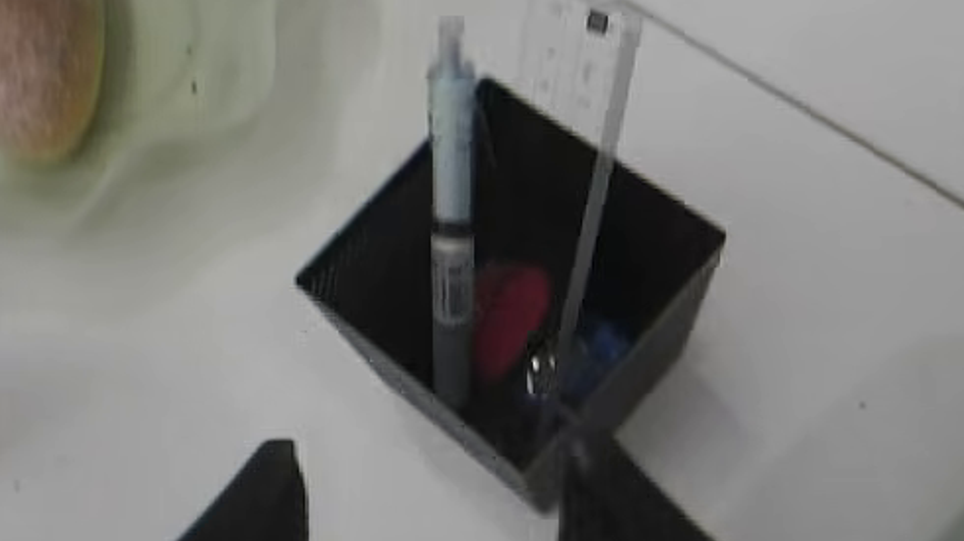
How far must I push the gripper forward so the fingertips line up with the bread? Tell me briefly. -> 0.239 metres in the pointing direction.
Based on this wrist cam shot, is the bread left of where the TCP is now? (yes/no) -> yes
